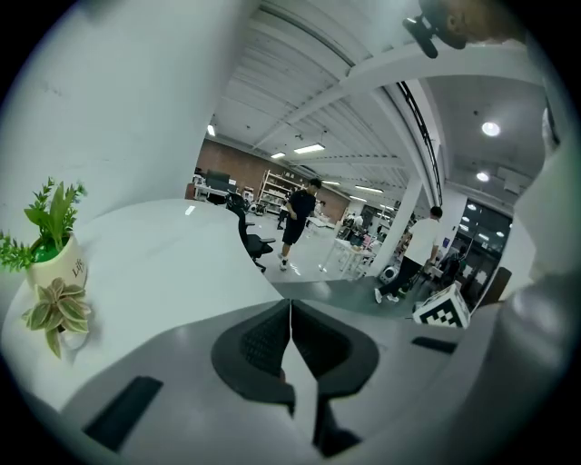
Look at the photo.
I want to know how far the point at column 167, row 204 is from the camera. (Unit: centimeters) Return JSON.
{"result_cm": 52.4}
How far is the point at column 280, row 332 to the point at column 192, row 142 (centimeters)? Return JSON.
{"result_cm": 168.8}
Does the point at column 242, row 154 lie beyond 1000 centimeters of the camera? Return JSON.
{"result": false}
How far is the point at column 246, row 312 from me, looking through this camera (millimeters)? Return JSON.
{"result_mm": 80}
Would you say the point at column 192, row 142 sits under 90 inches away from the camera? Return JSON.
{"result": true}
